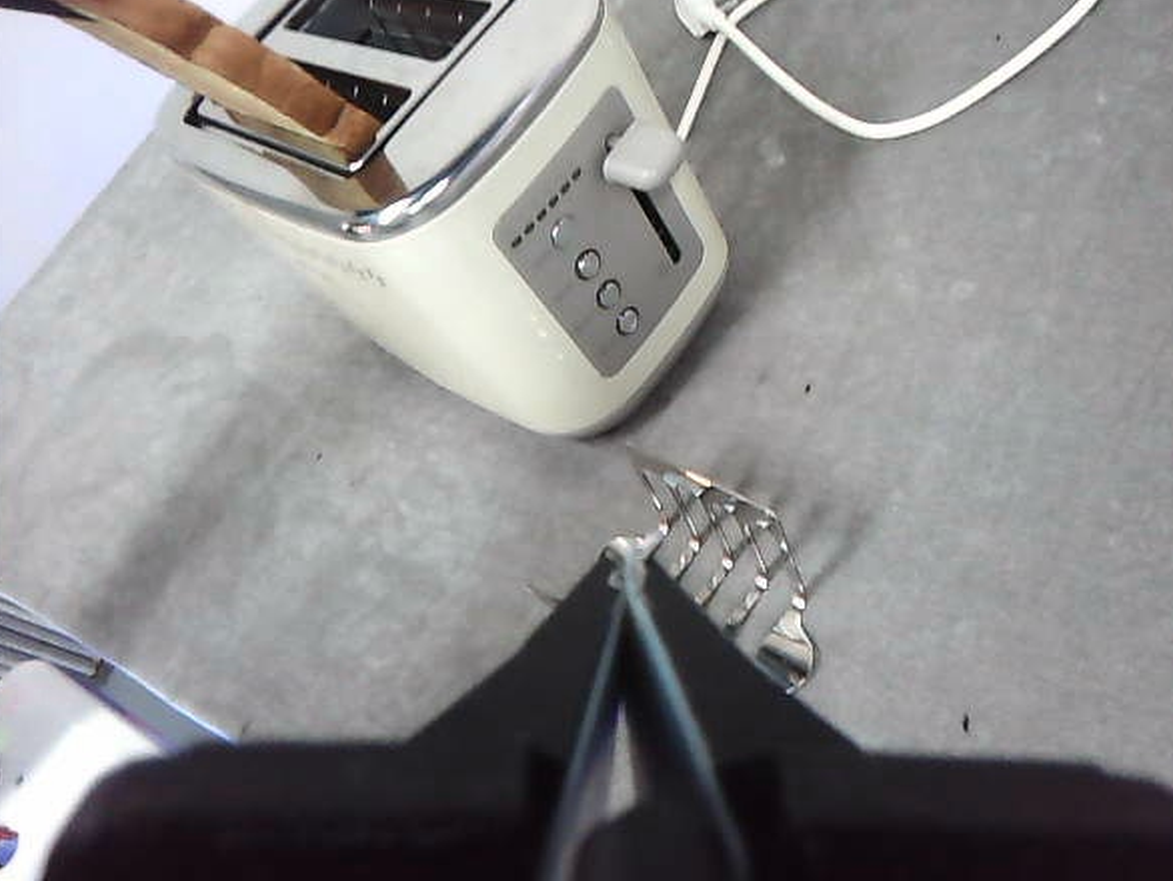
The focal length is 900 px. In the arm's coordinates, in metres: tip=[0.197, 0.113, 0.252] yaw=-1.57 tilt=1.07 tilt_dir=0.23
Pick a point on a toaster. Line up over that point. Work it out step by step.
Toaster: pixel (521, 239)
Where the gripper would land: (911, 872)
Gap right in the image: about -0.091 m
Gap up in the image: about 0.204 m
Image right, in the arm's axes = (cos(yaw), sin(yaw)) = (cos(-1.57), sin(-1.57)) = (0.001, -1.000)
Image up, in the arm's axes = (-sin(yaw), cos(yaw)) = (1.000, 0.001)
Move = gap right * image right + gap up * image up = -0.091 * (0.001, -1.000) + 0.204 * (1.000, 0.001) = (0.204, 0.091) m
New position = tip + move = (0.197, 0.113) + (0.204, 0.091) = (0.401, 0.204) m
Length of the move = sqrt(0.204^2 + 0.091^2) = 0.223 m
Lined up before the move (within 0.02 m)? 0.223 >= 0.02, so no
